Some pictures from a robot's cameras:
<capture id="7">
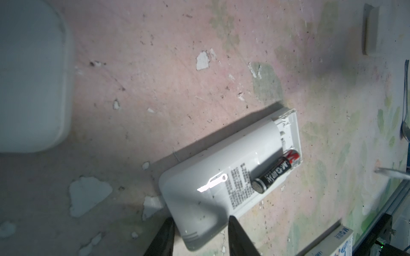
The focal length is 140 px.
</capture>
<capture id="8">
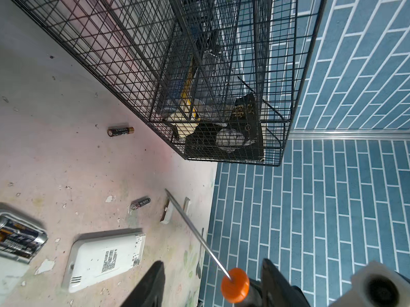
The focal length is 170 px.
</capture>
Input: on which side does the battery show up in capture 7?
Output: right
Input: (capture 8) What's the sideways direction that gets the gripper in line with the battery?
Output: left
